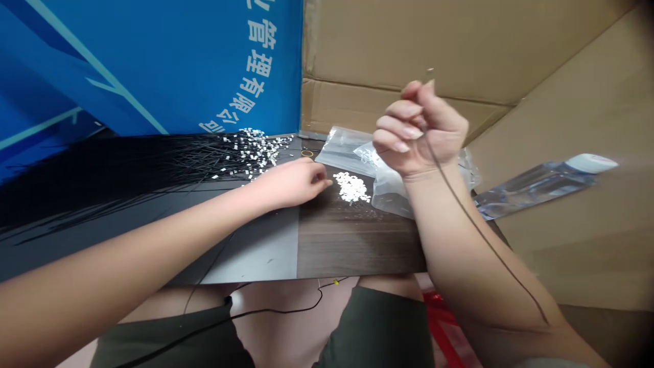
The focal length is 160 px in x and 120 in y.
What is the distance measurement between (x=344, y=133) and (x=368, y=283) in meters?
0.466

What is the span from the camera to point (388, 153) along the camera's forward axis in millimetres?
213

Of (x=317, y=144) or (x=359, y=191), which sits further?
(x=317, y=144)

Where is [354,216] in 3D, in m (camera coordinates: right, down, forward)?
(0.062, 0.076, 0.298)

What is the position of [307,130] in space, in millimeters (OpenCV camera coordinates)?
(-38, -201, 454)

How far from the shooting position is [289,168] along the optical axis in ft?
0.725

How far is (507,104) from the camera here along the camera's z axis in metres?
0.330

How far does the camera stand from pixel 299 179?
21.6 cm

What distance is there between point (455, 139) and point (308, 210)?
243mm

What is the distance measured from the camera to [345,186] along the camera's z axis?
349 millimetres

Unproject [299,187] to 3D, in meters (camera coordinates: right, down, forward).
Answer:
(-0.028, 0.005, 0.214)

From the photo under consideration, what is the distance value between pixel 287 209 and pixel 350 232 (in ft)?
0.394

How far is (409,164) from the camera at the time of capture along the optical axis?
20.5cm

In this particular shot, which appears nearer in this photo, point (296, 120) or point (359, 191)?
point (359, 191)

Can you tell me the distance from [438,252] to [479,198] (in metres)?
0.199

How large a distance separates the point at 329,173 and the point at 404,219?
19.6 cm

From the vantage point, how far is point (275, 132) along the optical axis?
49.1 cm

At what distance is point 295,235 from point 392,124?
24.0cm

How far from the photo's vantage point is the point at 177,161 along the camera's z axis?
32.3 centimetres

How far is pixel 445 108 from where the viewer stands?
0.154 metres
